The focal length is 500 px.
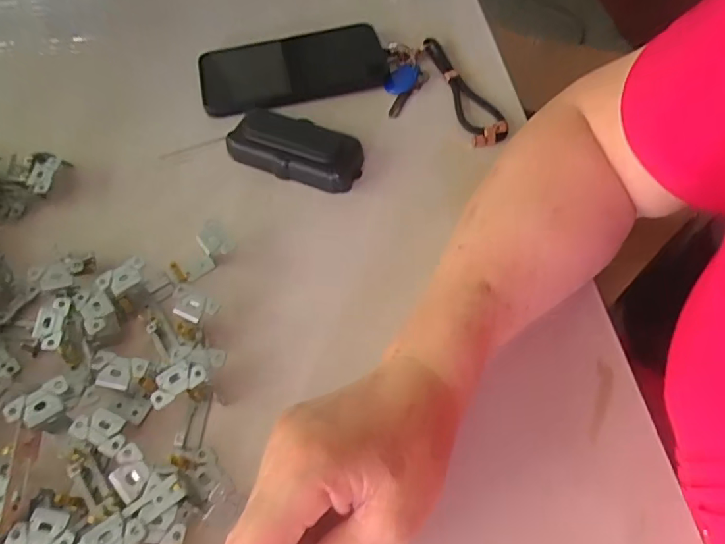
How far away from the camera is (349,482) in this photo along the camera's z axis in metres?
0.219

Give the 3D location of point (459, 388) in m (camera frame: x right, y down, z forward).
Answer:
(0.051, 0.061, 0.264)

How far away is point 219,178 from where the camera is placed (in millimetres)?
406

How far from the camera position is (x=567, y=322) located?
329 millimetres

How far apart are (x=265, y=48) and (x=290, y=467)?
1.266 feet

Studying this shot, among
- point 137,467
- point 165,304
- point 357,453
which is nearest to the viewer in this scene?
point 357,453

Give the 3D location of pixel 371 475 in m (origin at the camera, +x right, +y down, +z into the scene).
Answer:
(0.004, 0.090, 0.222)

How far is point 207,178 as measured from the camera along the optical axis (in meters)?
0.409

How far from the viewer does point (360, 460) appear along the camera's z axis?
0.724ft

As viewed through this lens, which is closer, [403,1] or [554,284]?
[554,284]

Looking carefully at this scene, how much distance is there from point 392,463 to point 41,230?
1.017 ft

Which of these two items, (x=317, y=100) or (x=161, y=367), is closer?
(x=161, y=367)

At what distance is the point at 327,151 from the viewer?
384mm

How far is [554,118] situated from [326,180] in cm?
16.5

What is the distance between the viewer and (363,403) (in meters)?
0.245

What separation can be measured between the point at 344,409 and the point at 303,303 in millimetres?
116

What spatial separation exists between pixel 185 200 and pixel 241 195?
0.045 metres

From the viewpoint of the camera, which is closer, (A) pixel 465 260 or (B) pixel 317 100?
(A) pixel 465 260

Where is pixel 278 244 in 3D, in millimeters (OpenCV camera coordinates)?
(-62, -21, 369)

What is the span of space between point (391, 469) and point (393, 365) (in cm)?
6.1

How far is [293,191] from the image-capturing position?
395mm

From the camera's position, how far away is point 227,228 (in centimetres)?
37.1

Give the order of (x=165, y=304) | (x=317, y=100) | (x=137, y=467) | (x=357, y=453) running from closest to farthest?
(x=357, y=453), (x=137, y=467), (x=165, y=304), (x=317, y=100)
